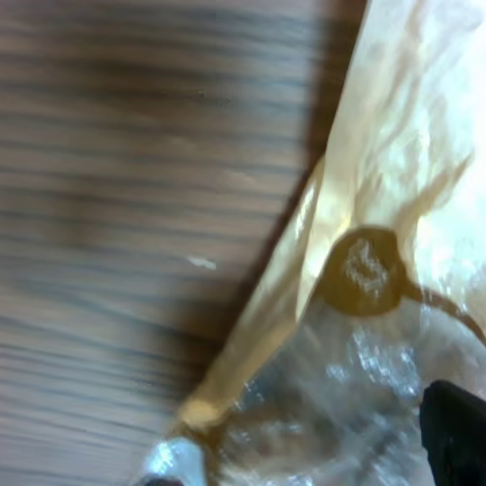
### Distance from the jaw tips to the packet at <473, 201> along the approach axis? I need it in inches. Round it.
2 inches

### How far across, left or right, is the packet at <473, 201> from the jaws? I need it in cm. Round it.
8 centimetres to the right

